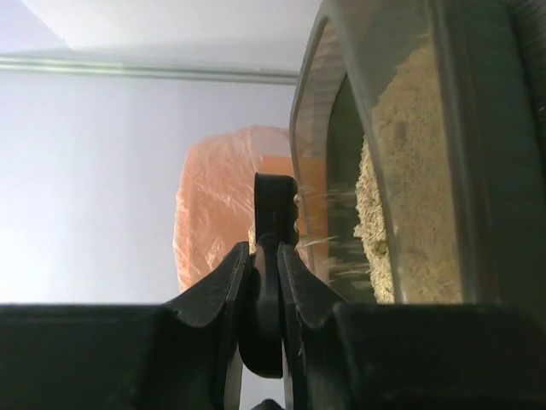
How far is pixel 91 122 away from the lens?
0.876 metres

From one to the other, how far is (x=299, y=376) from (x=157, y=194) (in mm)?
889

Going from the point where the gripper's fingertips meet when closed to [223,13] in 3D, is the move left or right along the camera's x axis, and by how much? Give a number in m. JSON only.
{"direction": "left", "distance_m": 0.082}

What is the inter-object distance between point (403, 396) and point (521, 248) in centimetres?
17.3

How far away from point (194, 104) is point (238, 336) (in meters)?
0.882

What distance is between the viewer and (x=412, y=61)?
180 mm

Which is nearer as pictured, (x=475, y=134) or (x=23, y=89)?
(x=475, y=134)

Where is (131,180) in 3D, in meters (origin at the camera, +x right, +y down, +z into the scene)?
(-0.363, -0.075, 0.889)

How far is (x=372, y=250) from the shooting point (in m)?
0.343

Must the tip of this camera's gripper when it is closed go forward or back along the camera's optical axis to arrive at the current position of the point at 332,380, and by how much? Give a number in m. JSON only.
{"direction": "back", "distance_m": 0.108}

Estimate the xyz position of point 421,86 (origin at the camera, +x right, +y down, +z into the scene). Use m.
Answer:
(0.081, -0.064, 0.175)

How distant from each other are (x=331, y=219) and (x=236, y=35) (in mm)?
513

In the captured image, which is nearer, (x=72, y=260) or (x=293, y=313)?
(x=293, y=313)

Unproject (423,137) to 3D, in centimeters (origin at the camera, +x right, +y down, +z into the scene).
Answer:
(7.9, -3.6, 16.9)

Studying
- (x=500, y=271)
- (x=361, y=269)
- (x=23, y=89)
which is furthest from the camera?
(x=23, y=89)

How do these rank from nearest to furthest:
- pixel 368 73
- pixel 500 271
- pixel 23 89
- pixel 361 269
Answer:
pixel 500 271
pixel 368 73
pixel 361 269
pixel 23 89

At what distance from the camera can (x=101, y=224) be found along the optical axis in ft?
2.906

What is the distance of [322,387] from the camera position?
0.048m

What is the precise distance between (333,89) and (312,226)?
0.154 metres

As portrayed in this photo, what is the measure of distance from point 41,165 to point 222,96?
0.508 m

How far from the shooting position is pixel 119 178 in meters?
0.886

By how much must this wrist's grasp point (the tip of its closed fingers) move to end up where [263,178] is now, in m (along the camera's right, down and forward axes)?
(-0.001, -0.036, 0.056)

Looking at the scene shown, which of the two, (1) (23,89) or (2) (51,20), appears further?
(1) (23,89)

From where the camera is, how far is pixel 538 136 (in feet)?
0.613

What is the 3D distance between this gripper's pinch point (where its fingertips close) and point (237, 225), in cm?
26.9

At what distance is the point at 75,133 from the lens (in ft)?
2.867

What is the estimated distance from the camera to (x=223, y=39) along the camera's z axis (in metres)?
0.735
